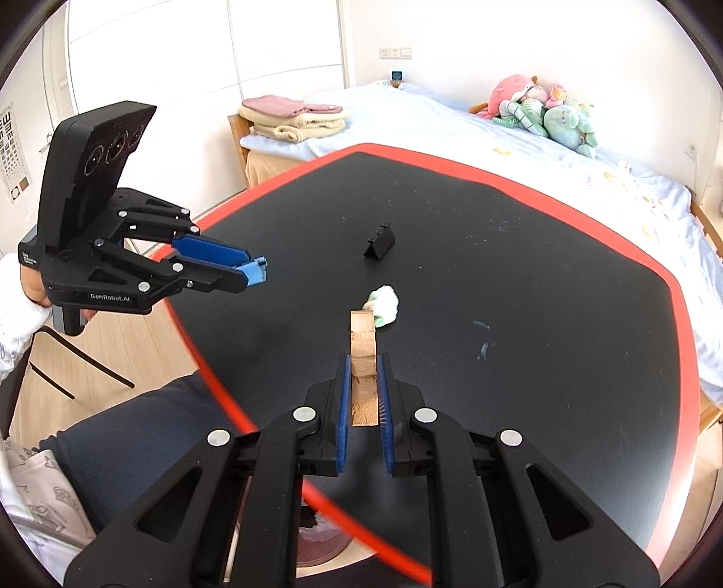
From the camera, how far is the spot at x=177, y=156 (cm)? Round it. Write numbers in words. One hundred seven centimetres.
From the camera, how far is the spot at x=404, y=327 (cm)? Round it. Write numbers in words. Twenty-three centimetres.
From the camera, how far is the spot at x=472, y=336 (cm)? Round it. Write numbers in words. Twenty-one centimetres.
